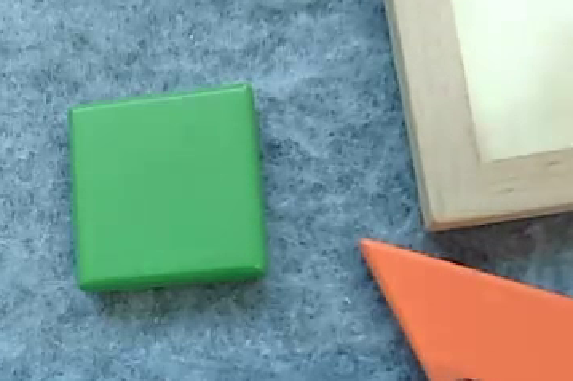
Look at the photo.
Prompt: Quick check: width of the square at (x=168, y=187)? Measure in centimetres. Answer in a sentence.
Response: The breadth of the square at (x=168, y=187) is about 3 centimetres.

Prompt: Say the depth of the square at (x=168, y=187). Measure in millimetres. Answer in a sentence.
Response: In camera coordinates, the square at (x=168, y=187) has a depth of 129 millimetres.

